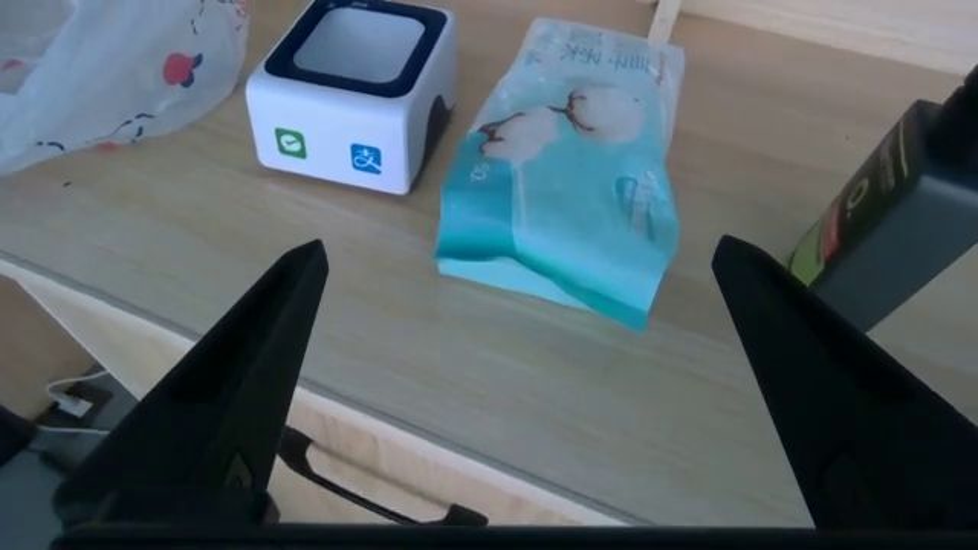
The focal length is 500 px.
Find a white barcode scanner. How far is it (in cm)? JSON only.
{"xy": [355, 92], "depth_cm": 27.0}
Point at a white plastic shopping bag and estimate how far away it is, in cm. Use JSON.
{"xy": [107, 69], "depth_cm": 27.3}
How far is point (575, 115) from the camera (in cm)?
25.6
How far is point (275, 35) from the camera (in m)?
0.41
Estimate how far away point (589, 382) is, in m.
0.23
